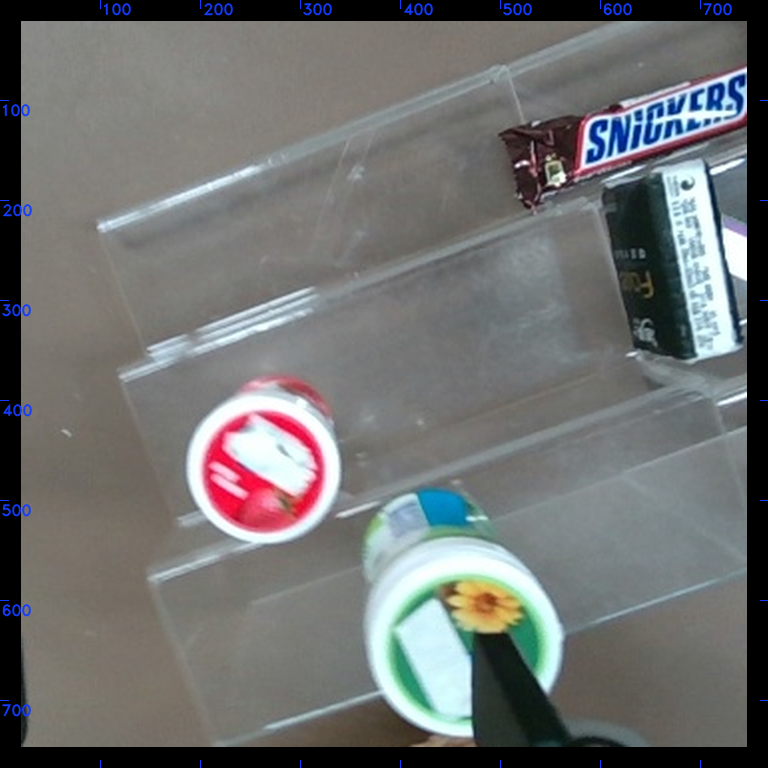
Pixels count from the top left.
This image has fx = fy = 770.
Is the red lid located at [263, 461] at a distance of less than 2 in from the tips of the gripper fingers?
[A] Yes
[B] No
[B]
